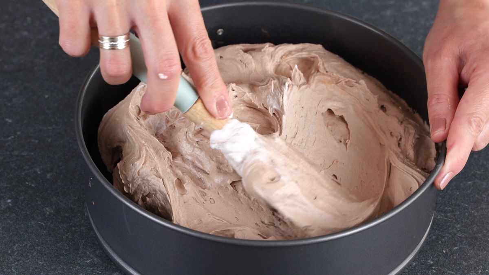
> What's the physical length of the silver ring located at (114, 42) (centimeters)?
2.1 cm.
